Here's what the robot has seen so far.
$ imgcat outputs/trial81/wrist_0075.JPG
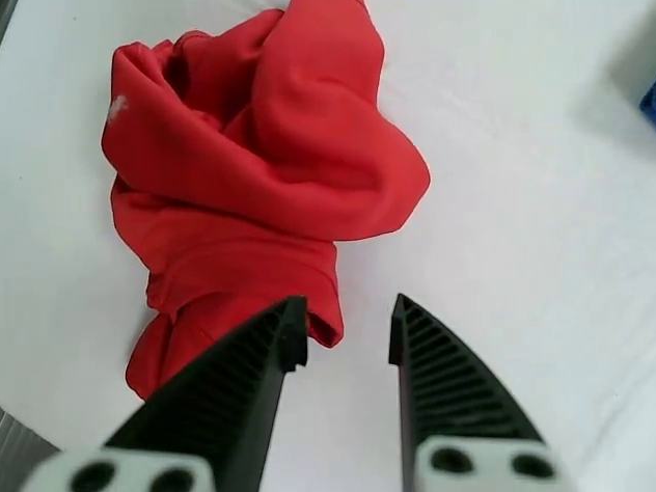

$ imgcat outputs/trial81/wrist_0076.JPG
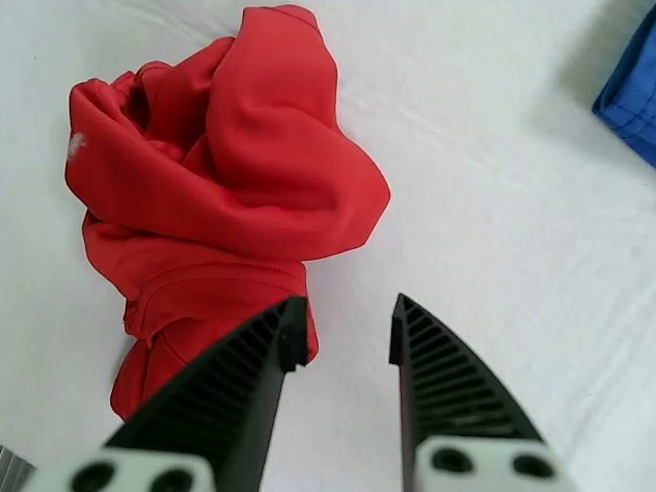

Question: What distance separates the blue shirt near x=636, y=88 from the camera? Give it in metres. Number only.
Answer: 0.209

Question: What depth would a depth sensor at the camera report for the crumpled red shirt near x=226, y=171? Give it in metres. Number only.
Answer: 0.202

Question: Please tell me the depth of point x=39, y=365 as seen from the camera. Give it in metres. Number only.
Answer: 0.291

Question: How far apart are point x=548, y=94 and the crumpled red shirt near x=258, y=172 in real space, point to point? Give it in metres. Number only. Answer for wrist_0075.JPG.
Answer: 0.145

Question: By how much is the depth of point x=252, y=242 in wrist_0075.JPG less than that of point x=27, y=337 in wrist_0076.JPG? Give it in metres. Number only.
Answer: 0.083

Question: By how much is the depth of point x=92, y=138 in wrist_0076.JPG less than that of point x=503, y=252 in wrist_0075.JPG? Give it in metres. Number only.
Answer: 0.034

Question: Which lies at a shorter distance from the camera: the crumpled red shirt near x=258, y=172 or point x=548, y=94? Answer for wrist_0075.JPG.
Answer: crumpled red shirt near x=258, y=172

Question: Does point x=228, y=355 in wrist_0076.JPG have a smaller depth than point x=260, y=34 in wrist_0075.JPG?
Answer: Yes

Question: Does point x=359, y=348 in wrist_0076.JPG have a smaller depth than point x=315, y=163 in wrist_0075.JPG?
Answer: No

